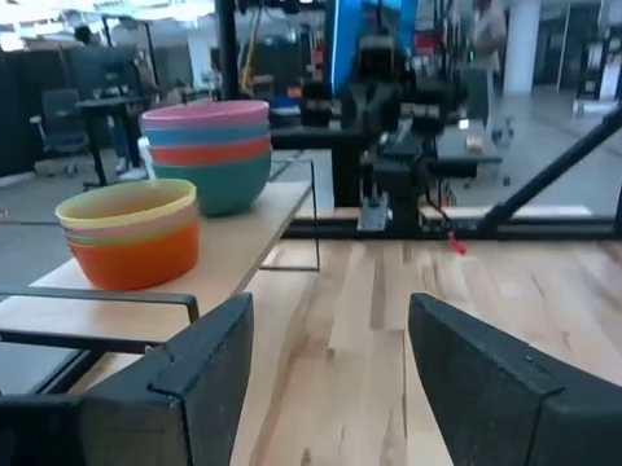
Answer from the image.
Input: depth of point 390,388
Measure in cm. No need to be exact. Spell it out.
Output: Forty-three centimetres
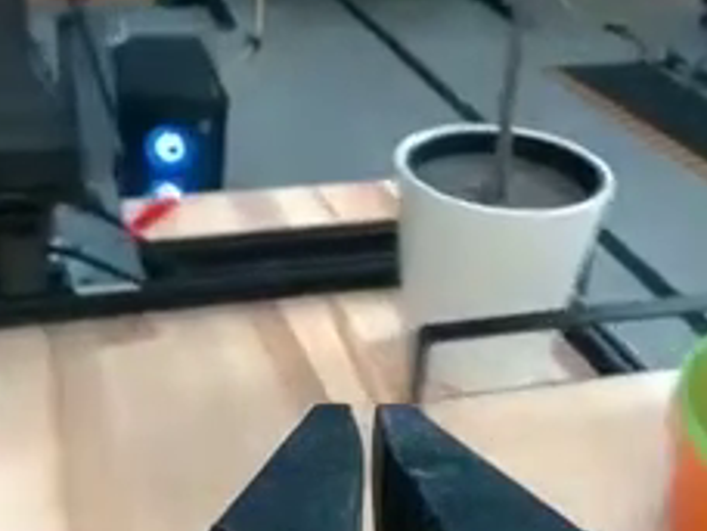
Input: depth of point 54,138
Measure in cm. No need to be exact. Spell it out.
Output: Sixty-one centimetres
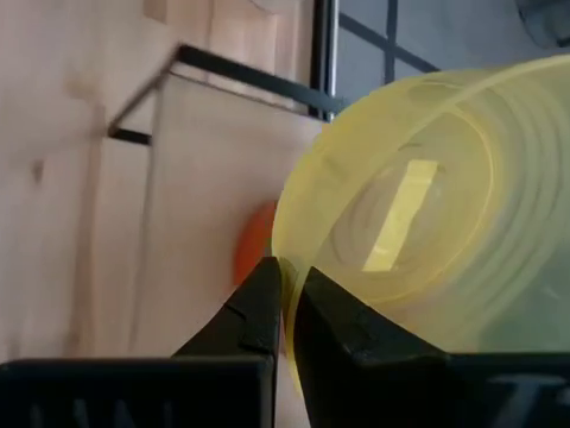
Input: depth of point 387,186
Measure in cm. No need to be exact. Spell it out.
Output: Fourteen centimetres
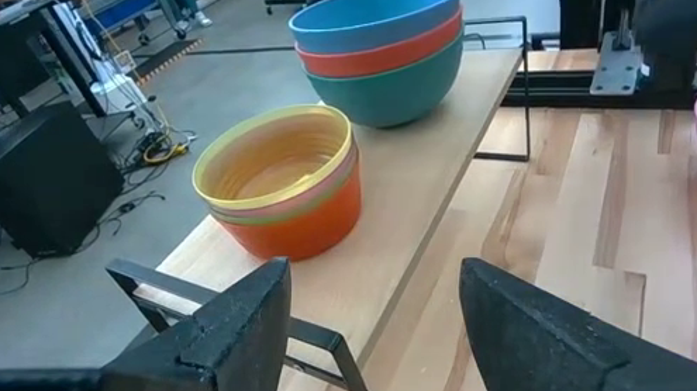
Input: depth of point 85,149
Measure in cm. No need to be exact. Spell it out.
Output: Two hundred forty-two centimetres
